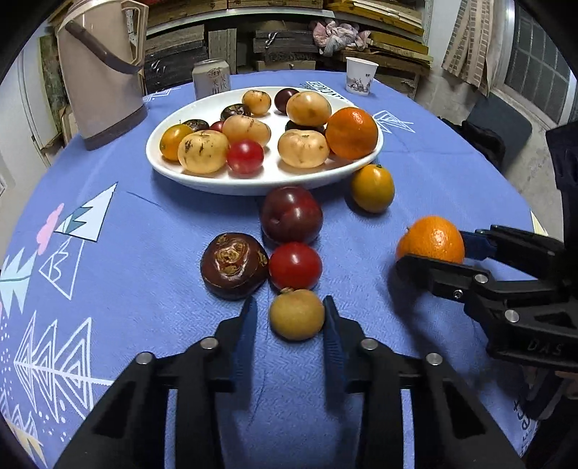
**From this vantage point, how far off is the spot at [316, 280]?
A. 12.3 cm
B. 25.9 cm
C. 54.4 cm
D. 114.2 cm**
A. 12.3 cm

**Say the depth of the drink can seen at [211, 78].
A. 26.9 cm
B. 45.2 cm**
A. 26.9 cm

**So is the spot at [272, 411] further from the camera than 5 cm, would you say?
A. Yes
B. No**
A. Yes

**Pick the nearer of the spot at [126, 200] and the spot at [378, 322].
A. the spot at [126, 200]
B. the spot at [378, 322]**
B. the spot at [378, 322]

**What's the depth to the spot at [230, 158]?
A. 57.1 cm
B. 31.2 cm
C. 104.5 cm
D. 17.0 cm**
D. 17.0 cm

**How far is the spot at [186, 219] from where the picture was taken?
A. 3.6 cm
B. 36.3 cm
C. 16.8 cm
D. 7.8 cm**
C. 16.8 cm

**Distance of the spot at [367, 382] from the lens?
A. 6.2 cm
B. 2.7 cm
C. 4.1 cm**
A. 6.2 cm

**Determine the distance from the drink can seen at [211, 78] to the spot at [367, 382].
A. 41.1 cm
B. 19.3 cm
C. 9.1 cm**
A. 41.1 cm

